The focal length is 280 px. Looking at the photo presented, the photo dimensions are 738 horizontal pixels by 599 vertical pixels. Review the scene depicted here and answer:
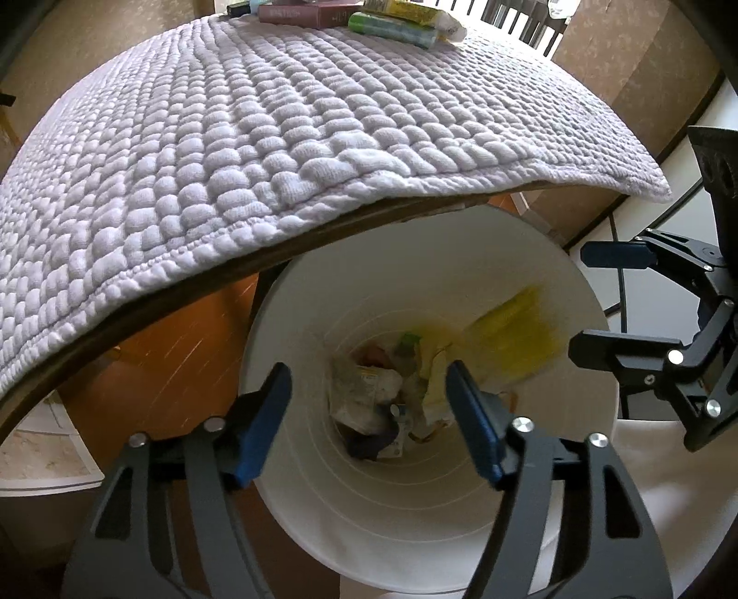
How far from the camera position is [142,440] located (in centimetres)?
5.8

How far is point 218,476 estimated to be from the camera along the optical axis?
5.3 cm

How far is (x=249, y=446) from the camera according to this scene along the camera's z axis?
68mm

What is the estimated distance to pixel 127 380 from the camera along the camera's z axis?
0.44 metres

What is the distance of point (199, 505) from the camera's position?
0.04 m

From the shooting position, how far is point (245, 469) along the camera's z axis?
0.06m
